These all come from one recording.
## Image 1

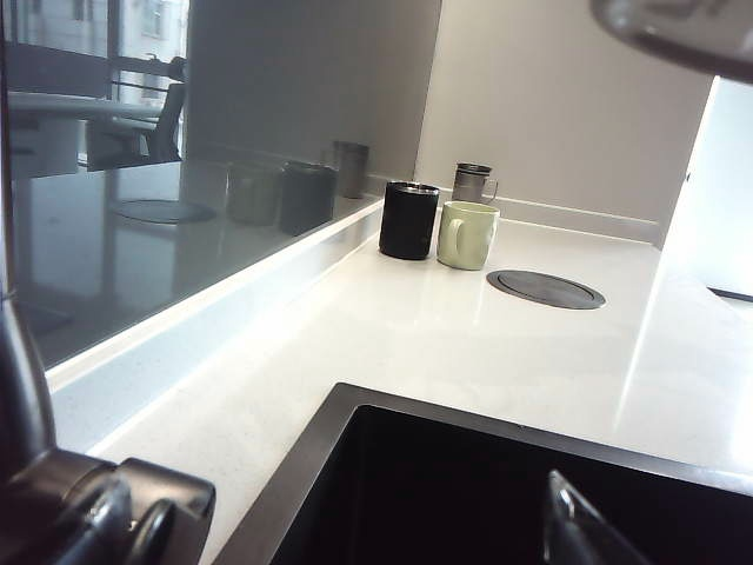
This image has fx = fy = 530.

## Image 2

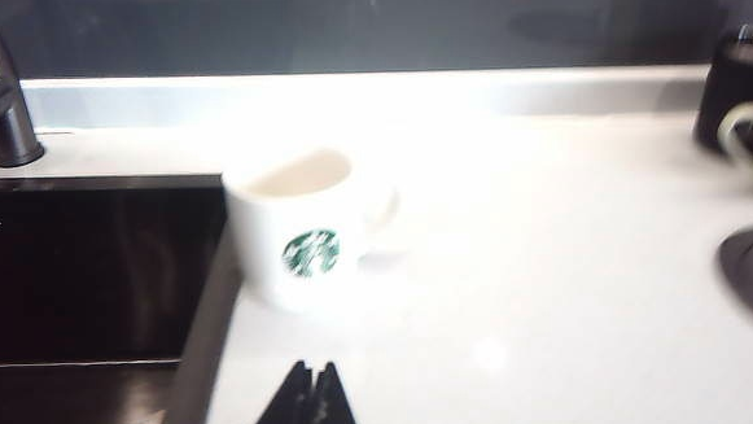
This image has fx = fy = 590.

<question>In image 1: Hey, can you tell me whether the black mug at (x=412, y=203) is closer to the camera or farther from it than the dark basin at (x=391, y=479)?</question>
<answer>farther</answer>
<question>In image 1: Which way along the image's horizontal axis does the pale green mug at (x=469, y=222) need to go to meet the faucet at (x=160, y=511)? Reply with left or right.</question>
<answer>left</answer>
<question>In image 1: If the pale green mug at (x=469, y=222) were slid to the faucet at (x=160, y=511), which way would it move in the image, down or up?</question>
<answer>down</answer>
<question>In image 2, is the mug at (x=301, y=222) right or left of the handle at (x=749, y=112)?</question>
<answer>left</answer>
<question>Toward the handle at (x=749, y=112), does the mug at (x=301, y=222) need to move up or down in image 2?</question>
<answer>up</answer>
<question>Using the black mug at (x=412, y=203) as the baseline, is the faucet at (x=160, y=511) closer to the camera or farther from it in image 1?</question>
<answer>closer</answer>
